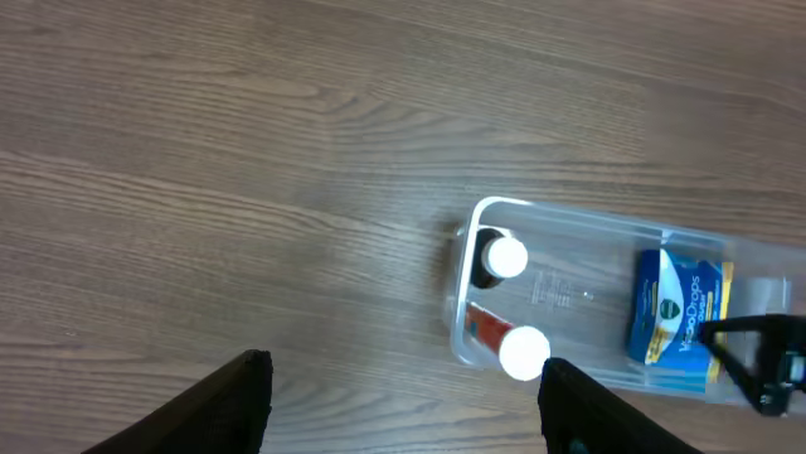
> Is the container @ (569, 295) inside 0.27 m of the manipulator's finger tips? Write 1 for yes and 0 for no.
0
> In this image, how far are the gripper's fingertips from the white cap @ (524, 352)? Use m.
approx. 0.19 m
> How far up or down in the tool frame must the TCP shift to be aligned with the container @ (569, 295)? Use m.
down by 0.17 m
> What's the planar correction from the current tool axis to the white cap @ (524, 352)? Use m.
right by 0.08 m, down by 0.12 m
